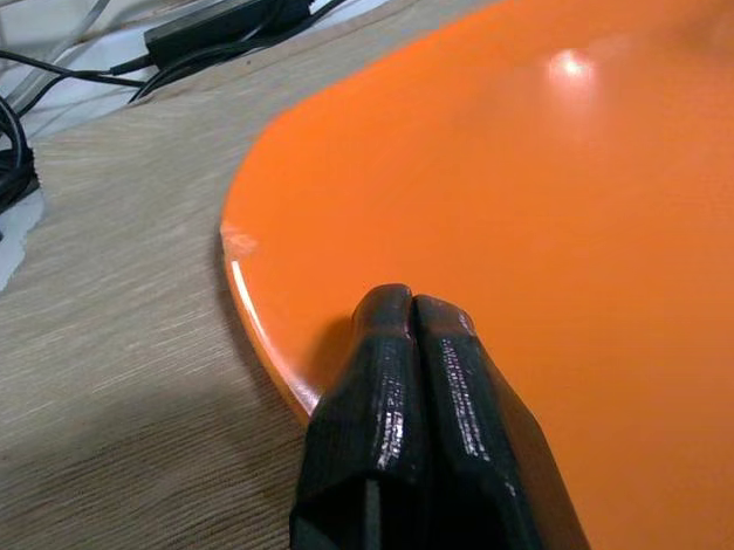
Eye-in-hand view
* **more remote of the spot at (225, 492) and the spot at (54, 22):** spot at (54, 22)
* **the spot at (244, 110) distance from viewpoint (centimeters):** 27.9
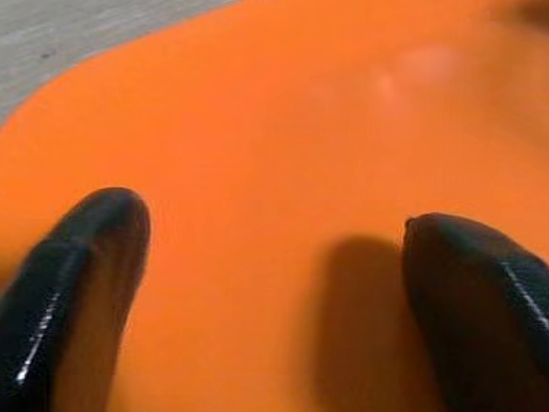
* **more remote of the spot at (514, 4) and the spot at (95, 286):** spot at (514, 4)
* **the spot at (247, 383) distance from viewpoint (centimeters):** 9.4
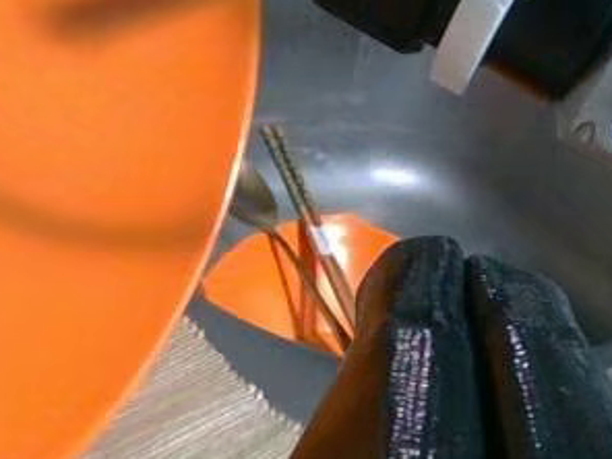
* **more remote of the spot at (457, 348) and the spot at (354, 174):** spot at (354, 174)
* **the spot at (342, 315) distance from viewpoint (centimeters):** 54.1
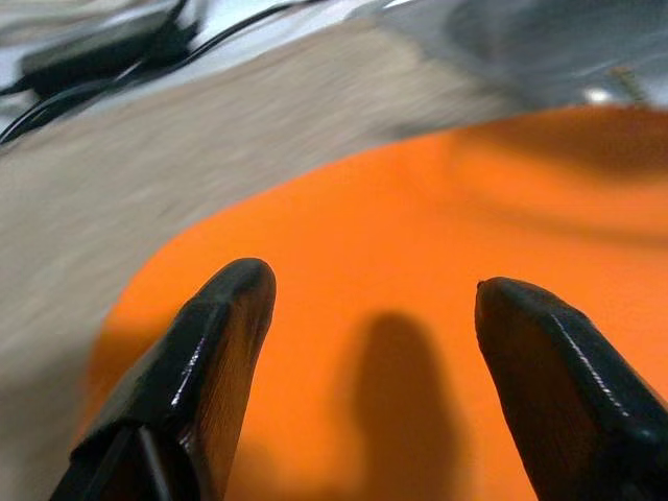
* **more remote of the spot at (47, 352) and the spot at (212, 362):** spot at (47, 352)
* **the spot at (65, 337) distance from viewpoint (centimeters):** 16.8
